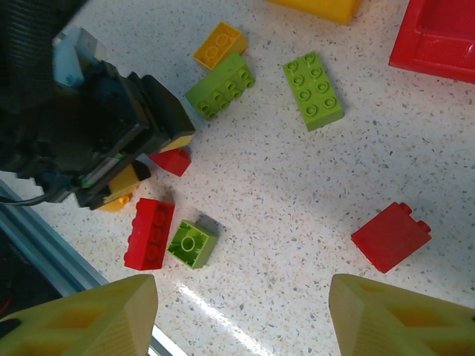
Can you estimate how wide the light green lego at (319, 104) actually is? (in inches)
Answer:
1.2
